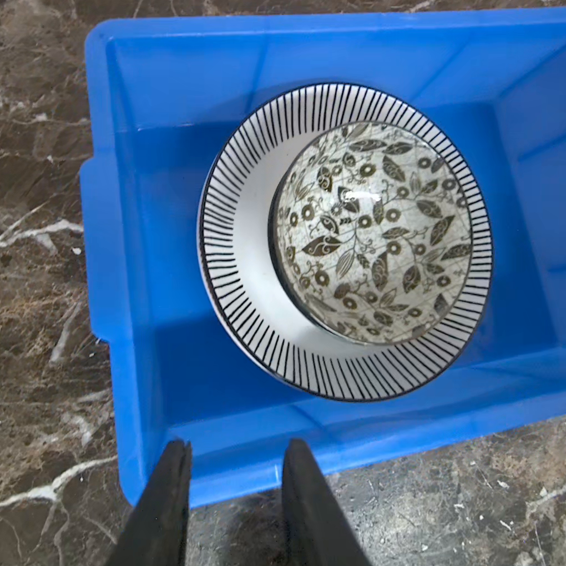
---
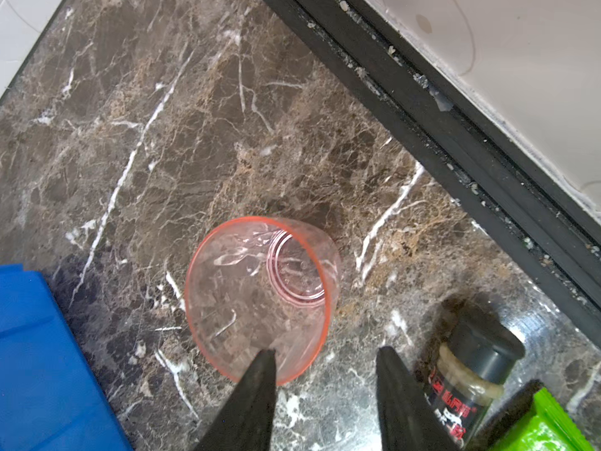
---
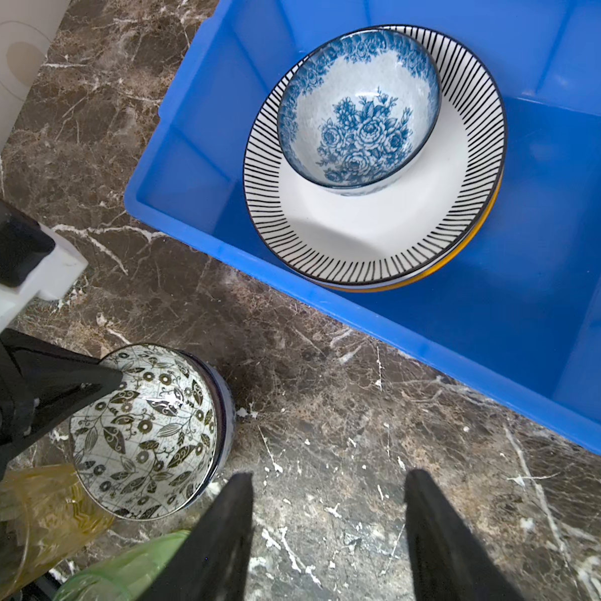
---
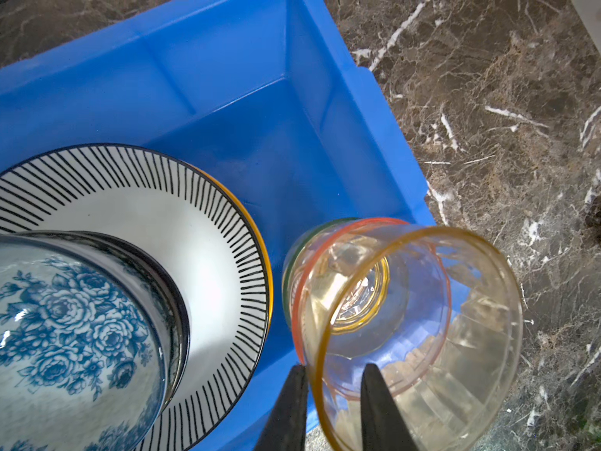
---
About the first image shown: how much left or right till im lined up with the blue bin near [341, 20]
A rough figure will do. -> 7 cm to the right
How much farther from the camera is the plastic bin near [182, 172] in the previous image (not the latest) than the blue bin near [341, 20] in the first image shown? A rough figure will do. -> 6 cm
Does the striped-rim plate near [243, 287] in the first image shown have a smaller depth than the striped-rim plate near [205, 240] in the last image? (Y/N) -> N
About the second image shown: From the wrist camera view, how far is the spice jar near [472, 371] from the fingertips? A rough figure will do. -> 13 cm
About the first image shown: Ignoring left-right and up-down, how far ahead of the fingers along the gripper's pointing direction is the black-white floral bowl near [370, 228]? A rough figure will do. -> 17 cm
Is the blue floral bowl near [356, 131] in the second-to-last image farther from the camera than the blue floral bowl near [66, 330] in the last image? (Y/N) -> Y
